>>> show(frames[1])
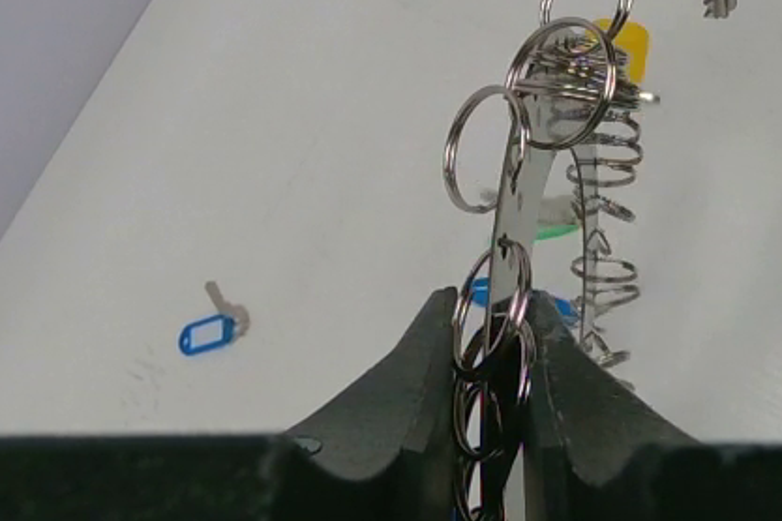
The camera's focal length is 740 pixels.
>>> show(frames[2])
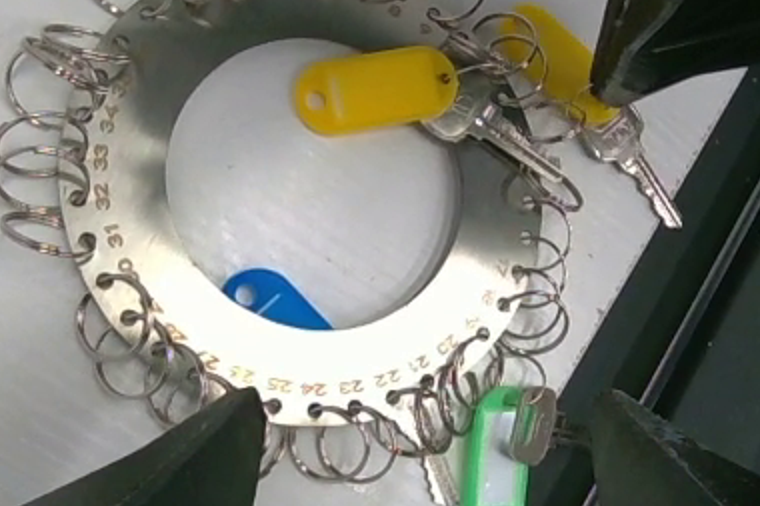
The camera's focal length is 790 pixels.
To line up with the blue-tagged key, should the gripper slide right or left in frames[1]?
left
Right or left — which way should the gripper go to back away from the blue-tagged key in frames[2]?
right
